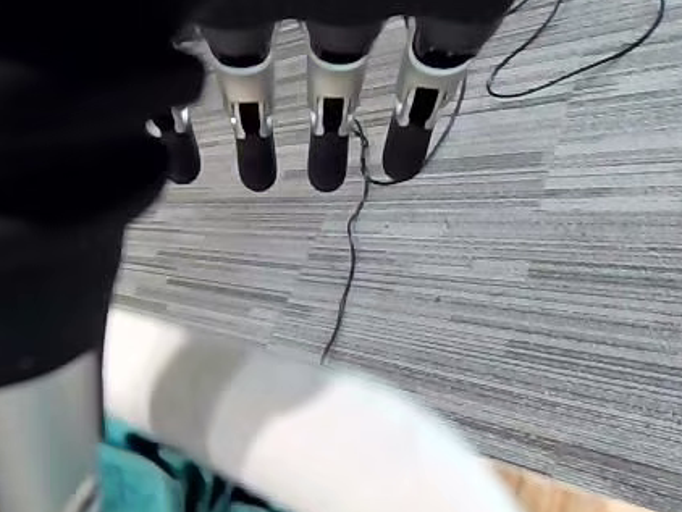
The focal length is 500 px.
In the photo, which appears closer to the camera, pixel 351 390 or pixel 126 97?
pixel 126 97

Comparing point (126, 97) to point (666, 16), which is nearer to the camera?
point (126, 97)

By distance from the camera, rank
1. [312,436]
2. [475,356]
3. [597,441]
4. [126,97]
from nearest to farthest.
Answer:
1. [126,97]
2. [312,436]
3. [597,441]
4. [475,356]

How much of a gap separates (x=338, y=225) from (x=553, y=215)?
0.407 metres

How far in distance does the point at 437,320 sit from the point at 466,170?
0.296 metres

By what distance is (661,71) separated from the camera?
832 mm

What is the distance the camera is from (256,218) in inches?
46.94

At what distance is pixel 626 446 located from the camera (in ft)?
1.916

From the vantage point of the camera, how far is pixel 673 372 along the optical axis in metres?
0.601

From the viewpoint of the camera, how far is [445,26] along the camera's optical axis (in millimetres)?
116

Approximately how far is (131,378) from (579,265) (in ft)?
2.313

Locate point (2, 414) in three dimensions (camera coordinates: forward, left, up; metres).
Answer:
(0.062, 0.043, -0.020)

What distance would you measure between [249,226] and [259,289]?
7.53 inches

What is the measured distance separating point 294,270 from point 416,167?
87.2 centimetres

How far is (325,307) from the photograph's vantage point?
3.081 feet

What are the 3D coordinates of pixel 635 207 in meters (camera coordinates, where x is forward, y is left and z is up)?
(0.732, -0.411, 0.066)

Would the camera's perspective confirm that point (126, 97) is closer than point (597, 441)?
Yes

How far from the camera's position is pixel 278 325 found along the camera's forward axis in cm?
98.2

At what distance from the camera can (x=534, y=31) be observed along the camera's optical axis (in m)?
1.024

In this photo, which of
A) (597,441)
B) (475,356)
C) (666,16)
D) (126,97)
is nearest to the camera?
(126,97)

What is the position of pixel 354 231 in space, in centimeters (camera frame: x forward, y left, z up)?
(100.1, -2.7, 4.7)

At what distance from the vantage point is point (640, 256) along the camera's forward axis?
2.274 feet
